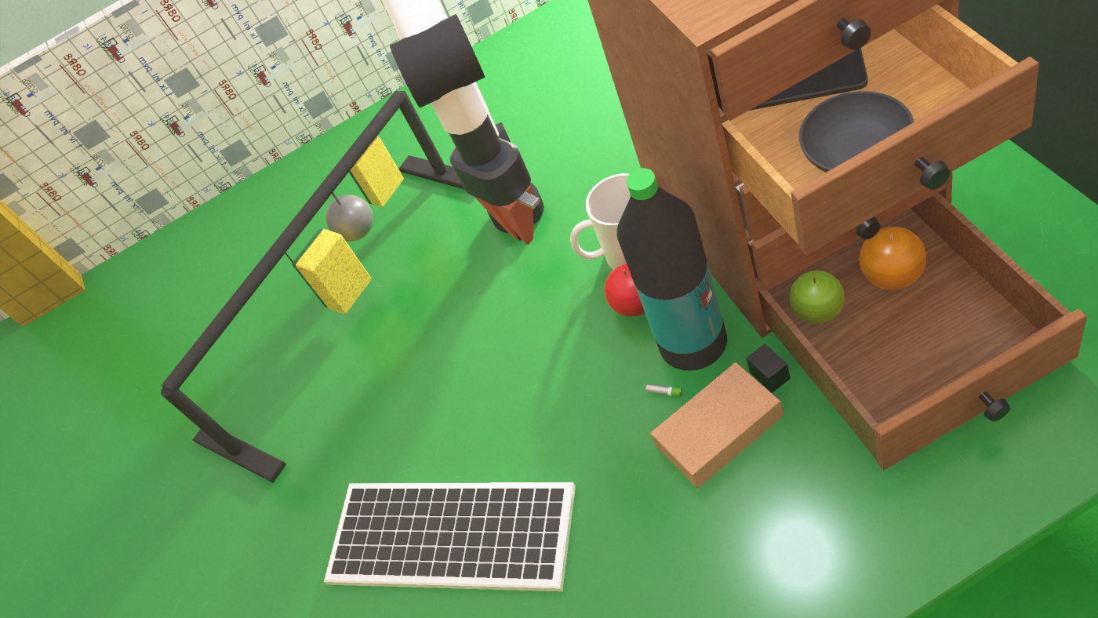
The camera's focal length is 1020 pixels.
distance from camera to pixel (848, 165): 0.91 metres
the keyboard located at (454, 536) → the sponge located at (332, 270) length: 0.41 metres
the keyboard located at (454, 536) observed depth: 1.21 metres
